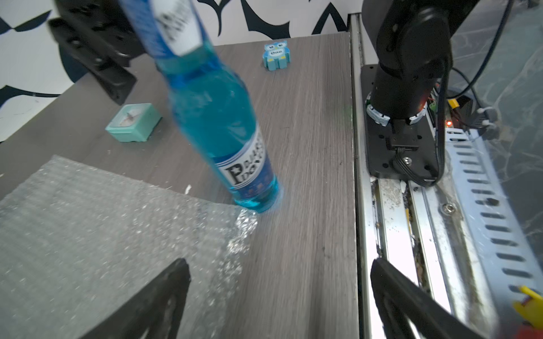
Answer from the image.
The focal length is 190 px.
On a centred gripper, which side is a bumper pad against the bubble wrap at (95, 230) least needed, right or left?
right
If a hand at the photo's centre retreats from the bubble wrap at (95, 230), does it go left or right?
right
